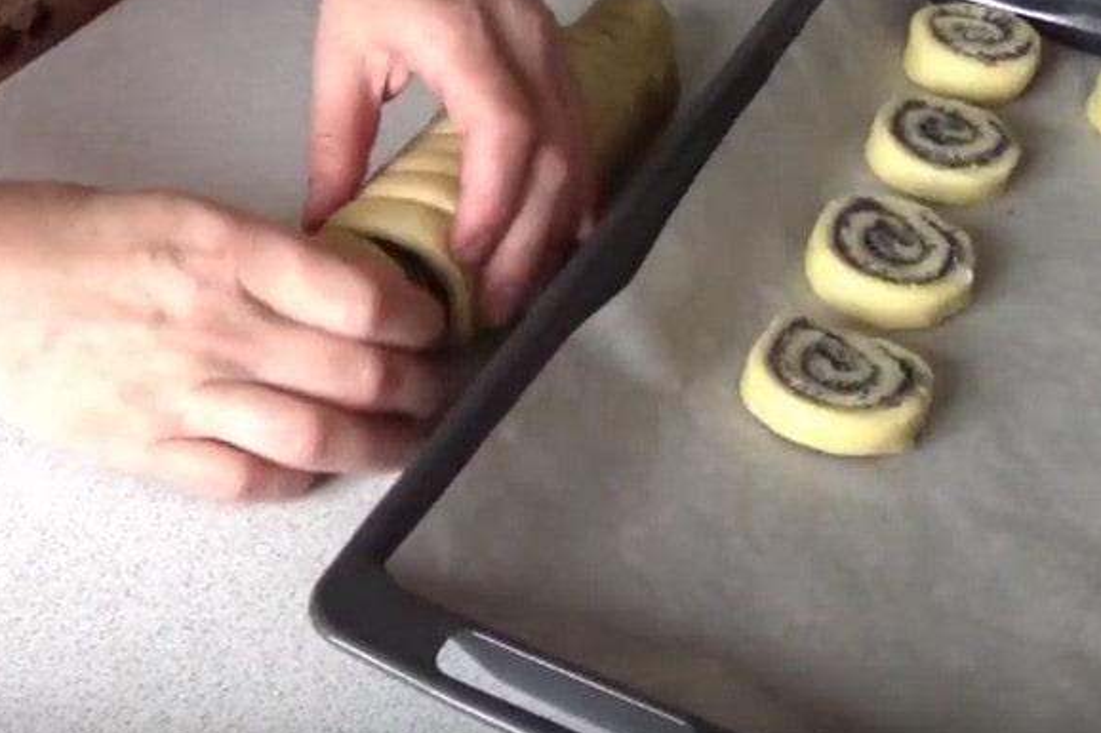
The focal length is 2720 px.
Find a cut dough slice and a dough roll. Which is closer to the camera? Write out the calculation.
Cut dough slice: pixel (837, 389), depth: about 79.9 cm
Dough roll: pixel (618, 128), depth: about 88.6 cm
Compare the depths: 79.9 < 88.6
Closer to the camera: cut dough slice
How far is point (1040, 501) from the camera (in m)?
0.79
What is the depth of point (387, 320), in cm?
76.6
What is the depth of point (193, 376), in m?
0.76
